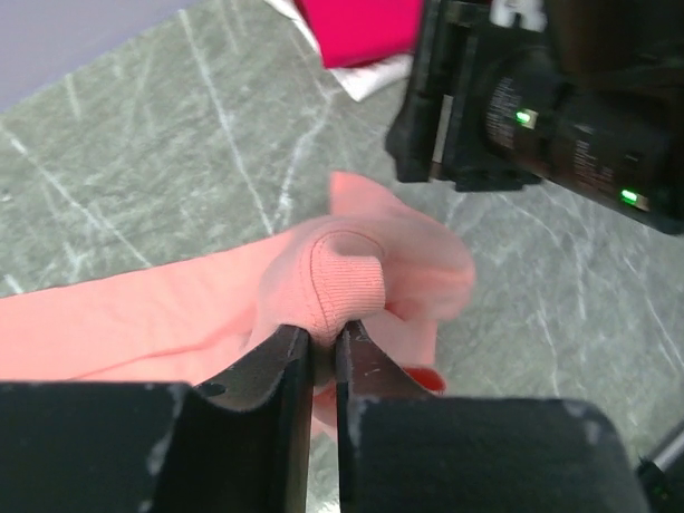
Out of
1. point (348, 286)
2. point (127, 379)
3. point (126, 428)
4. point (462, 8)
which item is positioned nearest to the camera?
point (126, 428)

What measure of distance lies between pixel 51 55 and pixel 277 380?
563 millimetres

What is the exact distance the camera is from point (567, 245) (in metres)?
0.474

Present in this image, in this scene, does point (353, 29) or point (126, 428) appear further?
point (353, 29)

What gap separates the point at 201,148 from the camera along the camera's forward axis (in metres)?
0.479

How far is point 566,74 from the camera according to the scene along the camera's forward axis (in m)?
0.146

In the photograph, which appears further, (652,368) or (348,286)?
(652,368)

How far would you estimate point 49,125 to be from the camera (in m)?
0.477

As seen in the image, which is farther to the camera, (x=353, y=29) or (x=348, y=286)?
(x=353, y=29)

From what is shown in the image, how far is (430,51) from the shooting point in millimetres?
218

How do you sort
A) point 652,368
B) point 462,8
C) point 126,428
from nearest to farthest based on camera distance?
1. point 126,428
2. point 462,8
3. point 652,368

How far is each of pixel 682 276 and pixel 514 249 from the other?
191 millimetres

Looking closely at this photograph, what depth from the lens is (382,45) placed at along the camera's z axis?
45.4 cm

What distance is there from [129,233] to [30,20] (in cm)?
27.8

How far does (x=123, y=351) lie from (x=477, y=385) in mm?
353

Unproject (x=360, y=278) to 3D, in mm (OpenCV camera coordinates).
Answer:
(6, 7, 134)

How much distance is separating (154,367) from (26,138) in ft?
0.947

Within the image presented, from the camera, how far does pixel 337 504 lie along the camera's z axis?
406 mm

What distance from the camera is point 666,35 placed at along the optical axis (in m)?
0.117

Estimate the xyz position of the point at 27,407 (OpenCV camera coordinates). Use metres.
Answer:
(-0.024, 0.012, 0.033)

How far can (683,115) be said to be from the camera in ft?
0.419

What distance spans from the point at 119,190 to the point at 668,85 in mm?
475

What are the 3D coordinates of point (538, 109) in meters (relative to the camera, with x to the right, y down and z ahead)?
(0.082, -0.061, 0.181)
